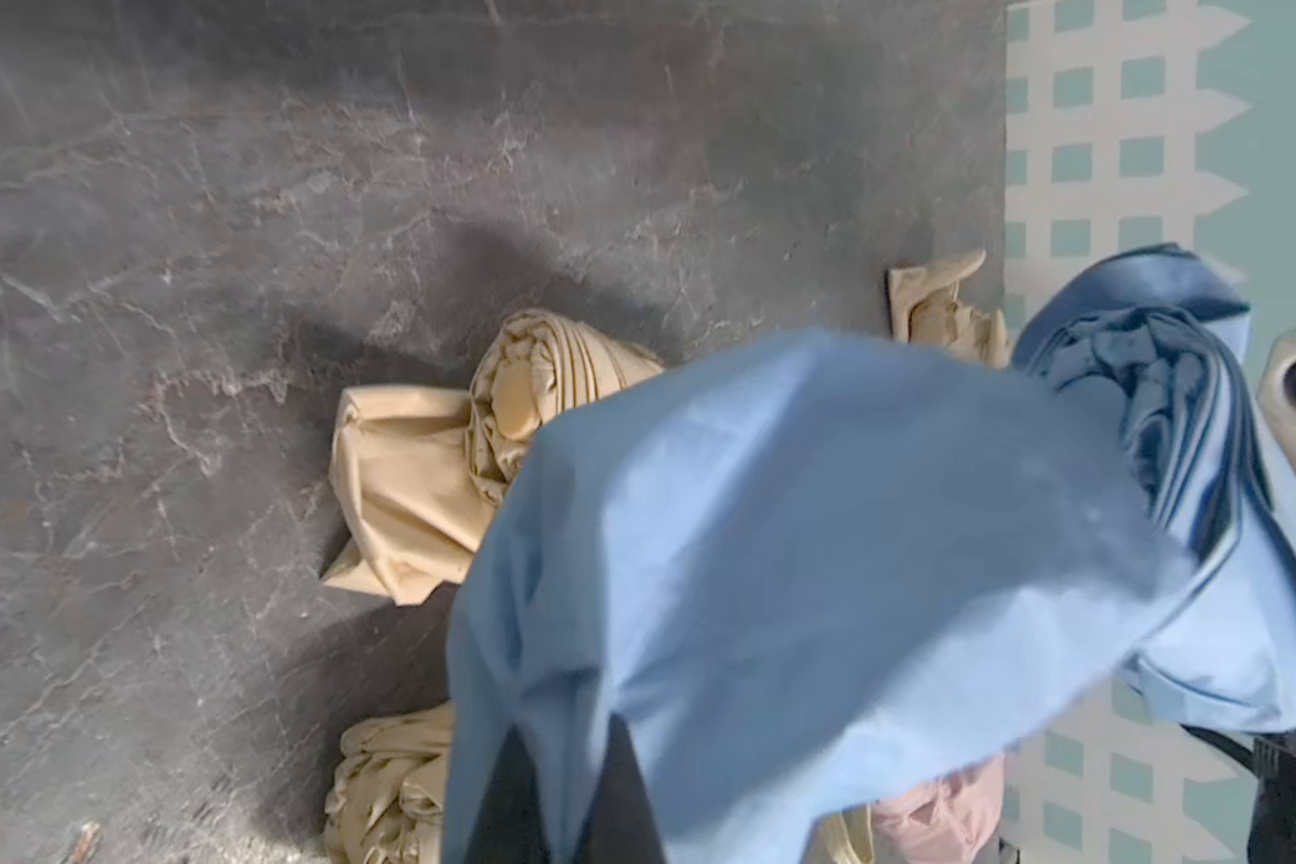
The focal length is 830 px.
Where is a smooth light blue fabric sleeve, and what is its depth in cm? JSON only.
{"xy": [1136, 342], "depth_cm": 20.0}
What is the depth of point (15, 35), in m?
0.179
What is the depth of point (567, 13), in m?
0.307
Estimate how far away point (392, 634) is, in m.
0.255
